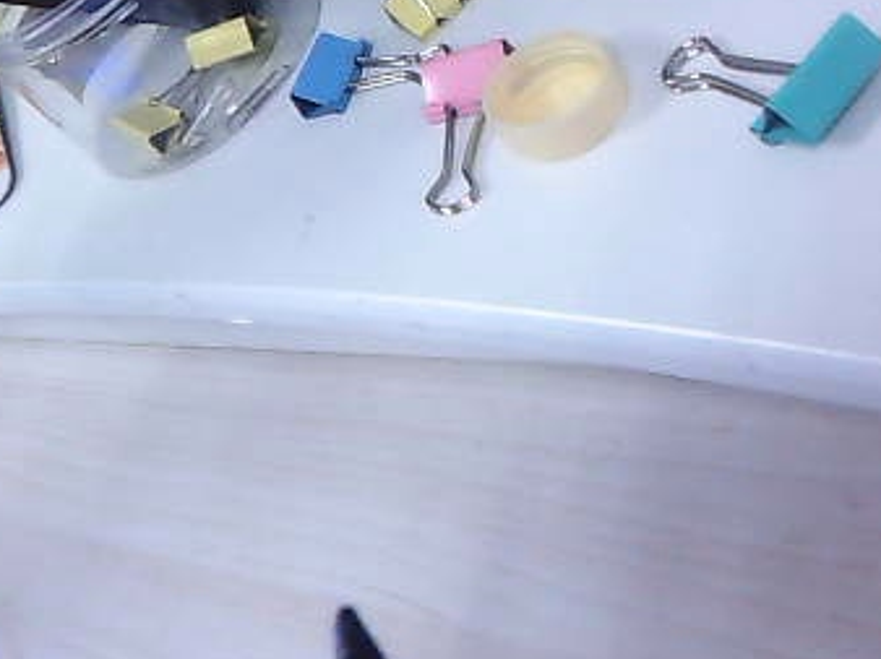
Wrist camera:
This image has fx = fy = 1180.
If you flipped this picture across its horizontal axis, on which side of the pink clip at (452, 79) would the teal clip at (822, 84) be: left or right? right
Which side of the image has the teal clip at (822, 84) in it, left or right? right
